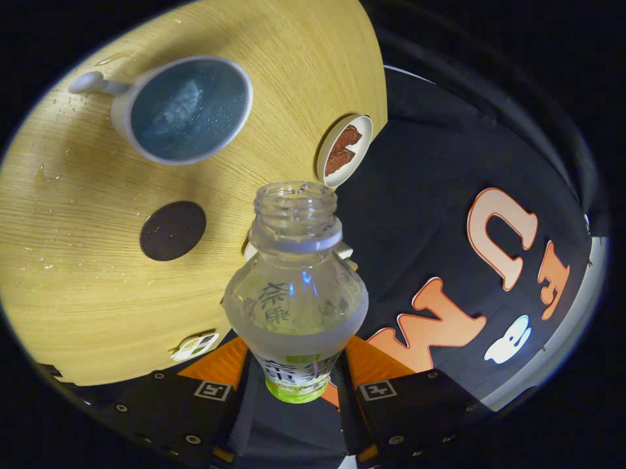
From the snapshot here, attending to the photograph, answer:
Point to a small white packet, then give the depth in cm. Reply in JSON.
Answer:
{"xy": [194, 345], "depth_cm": 52.1}

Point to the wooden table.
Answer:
(70, 260)

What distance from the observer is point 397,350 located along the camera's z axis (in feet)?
1.700

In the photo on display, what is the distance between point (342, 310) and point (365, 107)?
0.511 m

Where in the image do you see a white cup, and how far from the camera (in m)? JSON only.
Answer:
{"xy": [181, 111], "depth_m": 0.124}

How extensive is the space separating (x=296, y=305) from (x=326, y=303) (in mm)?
11

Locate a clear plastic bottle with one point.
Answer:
(295, 286)

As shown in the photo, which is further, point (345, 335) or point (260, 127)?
point (260, 127)

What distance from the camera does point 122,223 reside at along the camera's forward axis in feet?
0.532

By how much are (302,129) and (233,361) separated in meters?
0.356

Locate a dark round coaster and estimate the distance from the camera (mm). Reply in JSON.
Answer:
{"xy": [173, 230], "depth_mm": 241}

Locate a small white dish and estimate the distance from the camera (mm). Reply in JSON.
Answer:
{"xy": [344, 151], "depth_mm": 448}

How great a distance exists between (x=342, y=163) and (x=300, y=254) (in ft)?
1.540

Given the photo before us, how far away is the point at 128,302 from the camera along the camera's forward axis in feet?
0.757

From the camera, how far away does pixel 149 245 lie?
0.217 m

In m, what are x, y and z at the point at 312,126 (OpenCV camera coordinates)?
(0.002, -0.213, 0.325)

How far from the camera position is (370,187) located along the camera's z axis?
0.628 metres

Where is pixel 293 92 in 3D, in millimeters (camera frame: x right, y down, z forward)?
(-22, -223, 227)

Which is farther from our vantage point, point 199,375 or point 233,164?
point 233,164

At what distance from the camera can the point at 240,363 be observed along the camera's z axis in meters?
0.089

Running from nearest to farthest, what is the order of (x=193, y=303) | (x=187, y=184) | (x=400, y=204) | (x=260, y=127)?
(x=187, y=184) < (x=260, y=127) < (x=193, y=303) < (x=400, y=204)

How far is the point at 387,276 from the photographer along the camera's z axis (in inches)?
22.46

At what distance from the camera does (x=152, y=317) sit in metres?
0.315
